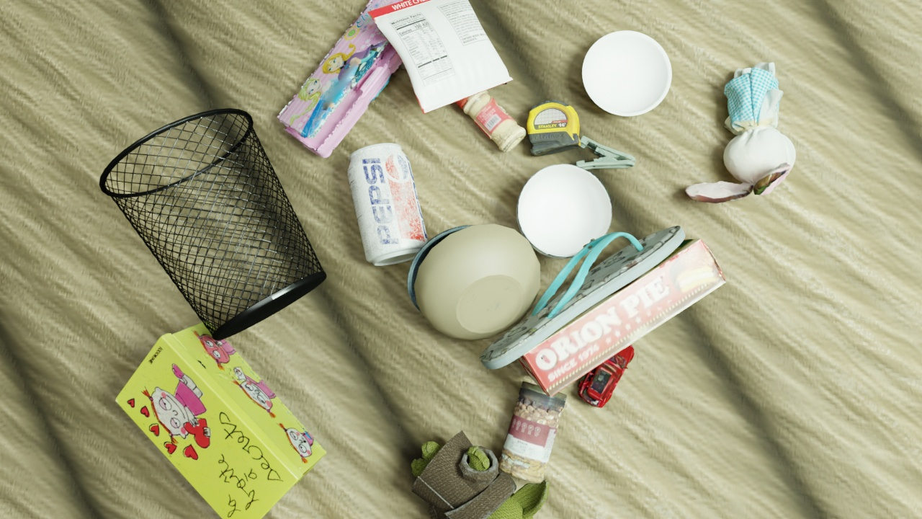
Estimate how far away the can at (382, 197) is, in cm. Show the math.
Edges: (372, 144), (399, 263)
True span ≈ 14.9 cm
Span in pixels = √((399 − 372)² + (263 − 144)²) = 122 px
Focal length ≈ 660 px
Depth = focal length × true span / span in pixels = 660 × 14.9 / 122 = 80.6 cm
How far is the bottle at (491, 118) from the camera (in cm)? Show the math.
Edges: (470, 96), (517, 145)
True span ≈ 8.6 cm
Span in pixels = √((517 − 470)² + (145 − 96)²) = 68 px
Depth = focal length × true span / span in pixels = 660 × 8.6 / 68 = 83.5 cm
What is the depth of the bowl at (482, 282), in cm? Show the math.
Edges: (408, 282), (540, 282)
True span ≈ 15.2 cm
Span in pixels = 540 − 408 = 132 px
Depth = focal length × true span / span in pixels = 660 × 15.2 / 132 = 76.0 cm
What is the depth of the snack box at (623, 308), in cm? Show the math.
Edges: (533, 378), (713, 258)
True span ≈ 25.2 cm
Span in pixels = √((713 − 533)² + (378 − 258)²) = 216 px
Depth = focal length × true span / span in pixels = 660 × 25.2 / 216 = 77.0 cm
